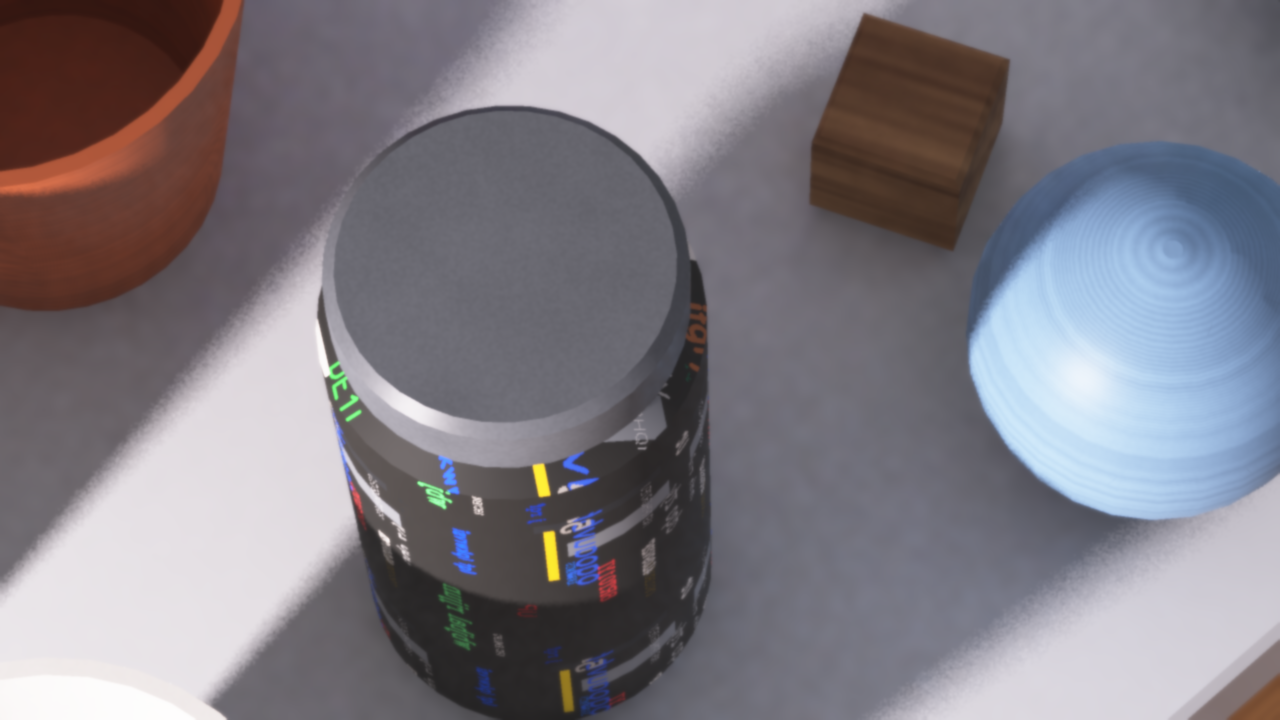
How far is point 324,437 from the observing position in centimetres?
79.6

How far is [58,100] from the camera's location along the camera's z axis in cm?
82.0

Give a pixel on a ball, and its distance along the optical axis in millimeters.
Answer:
(1136, 330), 732 millimeters

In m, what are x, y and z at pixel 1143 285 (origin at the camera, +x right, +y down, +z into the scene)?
(0.085, -0.013, 0.732)

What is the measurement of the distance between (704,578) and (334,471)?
0.250 ft

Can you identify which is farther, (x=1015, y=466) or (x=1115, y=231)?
(x=1015, y=466)

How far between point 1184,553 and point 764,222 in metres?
0.10

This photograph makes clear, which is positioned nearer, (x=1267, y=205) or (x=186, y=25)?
(x=1267, y=205)

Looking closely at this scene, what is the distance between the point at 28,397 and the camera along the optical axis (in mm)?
800

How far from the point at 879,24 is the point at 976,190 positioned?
39mm

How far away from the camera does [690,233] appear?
31.92 inches

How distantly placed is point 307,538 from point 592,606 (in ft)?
0.29

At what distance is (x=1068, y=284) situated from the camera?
737 mm

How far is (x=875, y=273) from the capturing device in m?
0.81

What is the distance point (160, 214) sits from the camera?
0.78m

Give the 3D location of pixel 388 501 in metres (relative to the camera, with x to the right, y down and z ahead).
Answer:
(-0.040, 0.023, 0.690)

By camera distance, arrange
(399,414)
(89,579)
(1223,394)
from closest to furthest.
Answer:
(399,414)
(1223,394)
(89,579)

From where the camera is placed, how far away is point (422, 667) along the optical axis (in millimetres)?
762
